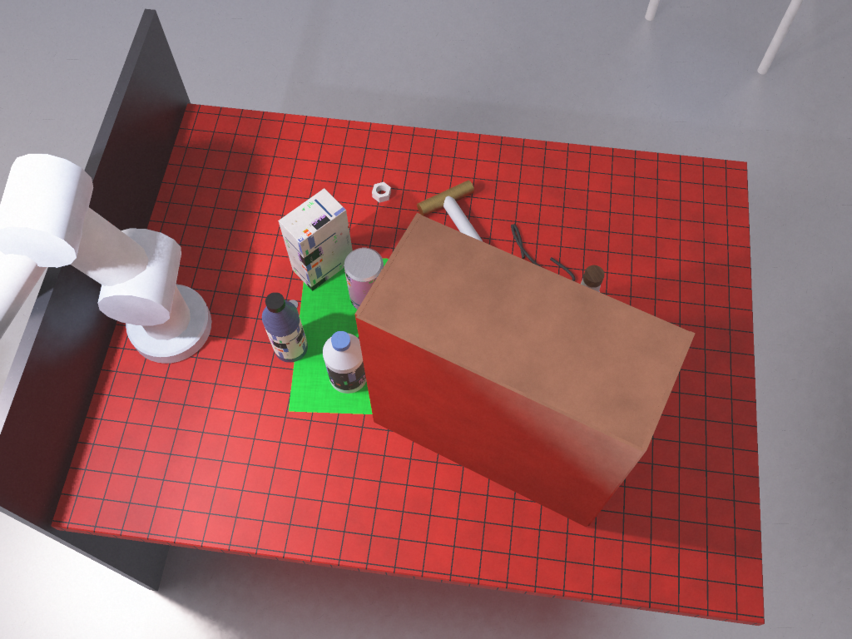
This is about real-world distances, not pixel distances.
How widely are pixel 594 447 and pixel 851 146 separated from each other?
5.998 feet

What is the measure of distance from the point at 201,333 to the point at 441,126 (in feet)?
4.05

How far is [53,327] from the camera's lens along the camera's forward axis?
51.19 inches

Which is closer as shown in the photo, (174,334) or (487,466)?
(487,466)

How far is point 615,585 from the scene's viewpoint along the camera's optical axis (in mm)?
1325

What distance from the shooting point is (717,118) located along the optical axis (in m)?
2.49

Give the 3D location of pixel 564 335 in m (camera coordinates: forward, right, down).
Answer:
(1.070, 0.173, 0.020)

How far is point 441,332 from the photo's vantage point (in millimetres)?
1072

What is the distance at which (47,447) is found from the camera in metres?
1.33

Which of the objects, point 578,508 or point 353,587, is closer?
point 578,508

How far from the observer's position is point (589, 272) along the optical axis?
1303 millimetres

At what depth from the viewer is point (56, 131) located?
2.48 m

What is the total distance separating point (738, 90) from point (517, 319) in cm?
179.7

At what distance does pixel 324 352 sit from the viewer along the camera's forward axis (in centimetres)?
138.1

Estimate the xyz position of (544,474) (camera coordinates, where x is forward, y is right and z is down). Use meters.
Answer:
(1.245, 0.172, 0.225)

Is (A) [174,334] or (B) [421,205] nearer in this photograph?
(A) [174,334]

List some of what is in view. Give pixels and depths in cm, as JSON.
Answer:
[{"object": "nut", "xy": [381, 196], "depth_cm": 162.1}]

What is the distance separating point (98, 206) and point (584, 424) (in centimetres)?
87.5
